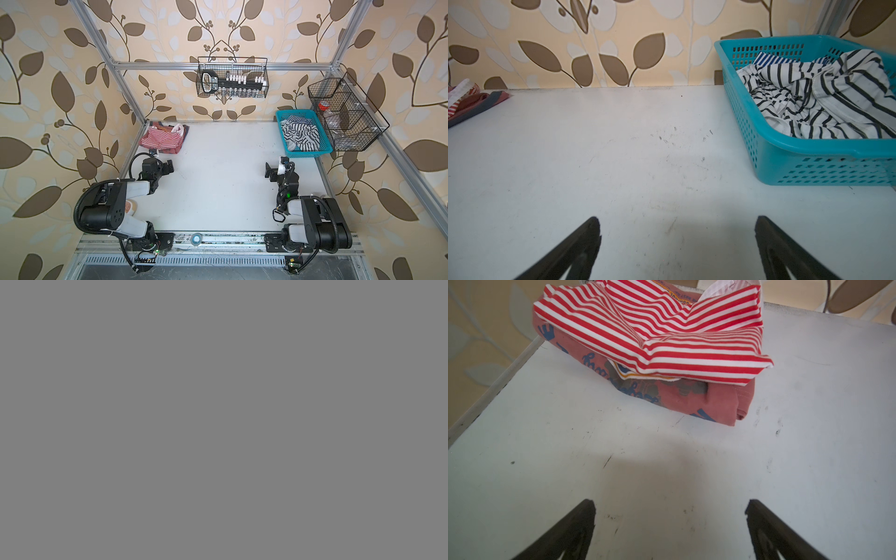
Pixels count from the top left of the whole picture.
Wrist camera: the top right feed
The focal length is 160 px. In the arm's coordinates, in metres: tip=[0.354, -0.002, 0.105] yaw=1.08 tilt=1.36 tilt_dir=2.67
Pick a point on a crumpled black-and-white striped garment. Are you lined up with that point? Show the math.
Crumpled black-and-white striped garment: at (826, 96)
Where the gripper would land if lowered vertically: (680, 274)
Error right in the image ≈ 0.253 m
Error up in the image ≈ 0.208 m
Image right, in the arm's axes = (cos(yaw), sin(yaw)) = (cos(1.08), sin(1.08)) = (0.471, 0.882)
Image up, in the arm's axes = (-sin(yaw), cos(yaw)) = (-0.882, 0.471)
Move = error right × image right + error up × image up = 0.253 × (0.471, 0.882) + 0.208 × (-0.882, 0.471) = (-0.064, 0.321) m
Goal = tip + move = (0.354, -0.002) + (-0.064, 0.321) = (0.290, 0.319) m
Distance to move = √((-0.064)² + 0.321²) = 0.327 m
Lined up (within 0.02 m)? 0.327 ≥ 0.02, so no
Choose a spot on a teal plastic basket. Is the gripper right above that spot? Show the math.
Teal plastic basket: at (787, 143)
Where the gripper would land if lowered vertically: (680, 274)
Error right in the image ≈ 0.093 m
Error up in the image ≈ 0.059 m
Image right, in the arm's axes = (cos(yaw), sin(yaw)) = (cos(1.08), sin(1.08)) = (0.471, 0.882)
Image up, in the arm's axes = (-sin(yaw), cos(yaw)) = (-0.882, 0.471)
Move = error right × image right + error up × image up = 0.093 × (0.471, 0.882) + 0.059 × (-0.882, 0.471) = (-0.008, 0.110) m
Goal = tip + move = (0.354, -0.002) + (-0.008, 0.110) = (0.346, 0.108) m
Distance to move = √((-0.008)² + 0.110²) = 0.110 m
Lined up (within 0.02 m)? 0.110 ≥ 0.02, so no
